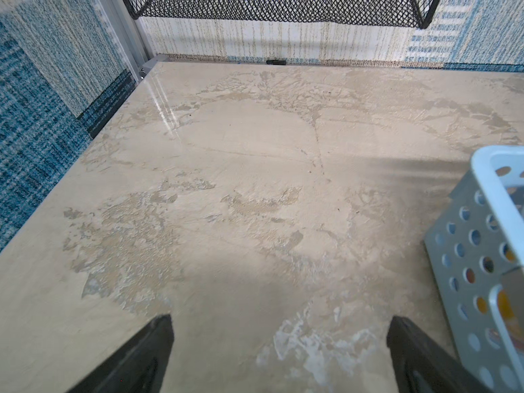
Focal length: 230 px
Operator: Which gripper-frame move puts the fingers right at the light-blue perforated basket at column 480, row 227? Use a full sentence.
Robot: For the tool tip to get to the light-blue perforated basket, move it 97mm to the right, 25mm up and 33mm forward.
